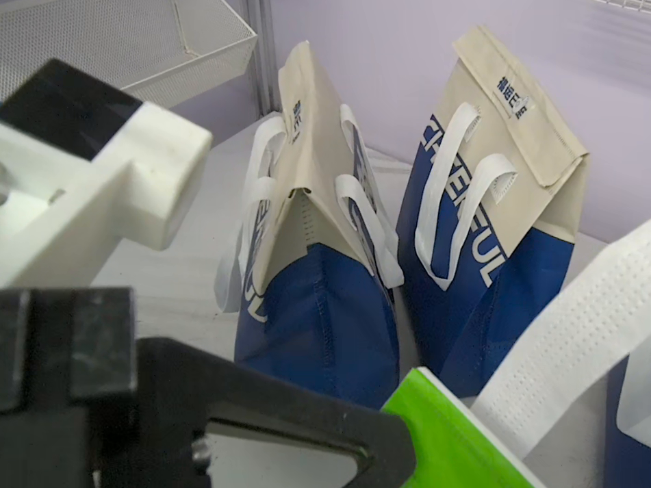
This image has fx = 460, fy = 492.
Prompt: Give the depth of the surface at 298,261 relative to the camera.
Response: 33.2 centimeters

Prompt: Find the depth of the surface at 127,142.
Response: 13.8 centimeters

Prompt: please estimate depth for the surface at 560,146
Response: 27.7 centimeters

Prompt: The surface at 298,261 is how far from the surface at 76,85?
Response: 20.3 centimeters

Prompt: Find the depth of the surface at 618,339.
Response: 11.2 centimeters

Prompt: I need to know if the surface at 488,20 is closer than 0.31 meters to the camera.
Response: No

